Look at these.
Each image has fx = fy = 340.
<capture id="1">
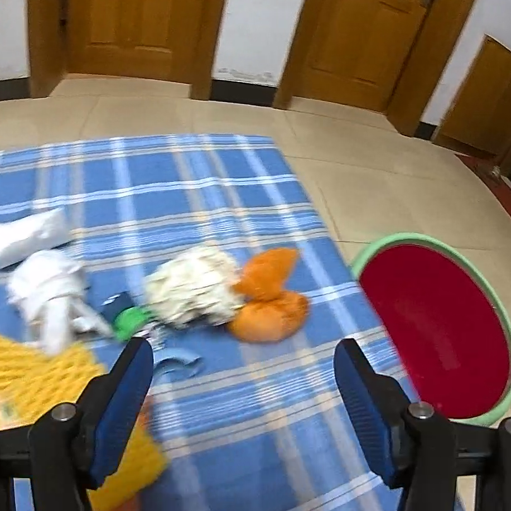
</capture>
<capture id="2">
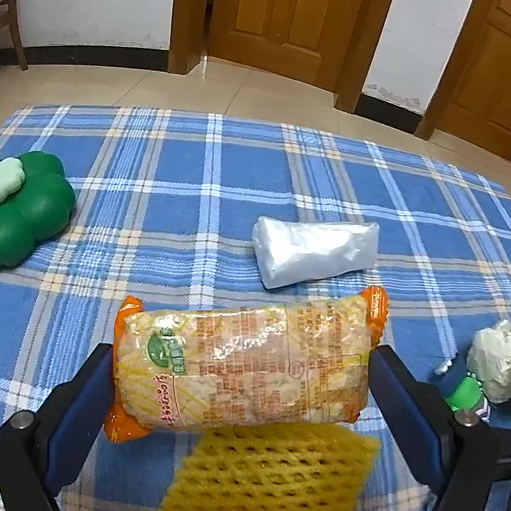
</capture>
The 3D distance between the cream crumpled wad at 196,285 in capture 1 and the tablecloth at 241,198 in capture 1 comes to 15.3 cm.
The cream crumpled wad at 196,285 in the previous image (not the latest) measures 6.1 cm across.
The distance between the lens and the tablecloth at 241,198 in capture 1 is 34.2 cm.
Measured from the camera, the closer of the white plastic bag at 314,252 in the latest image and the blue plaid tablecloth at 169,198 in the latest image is the white plastic bag.
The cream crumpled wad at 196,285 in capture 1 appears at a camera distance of 21.1 cm.
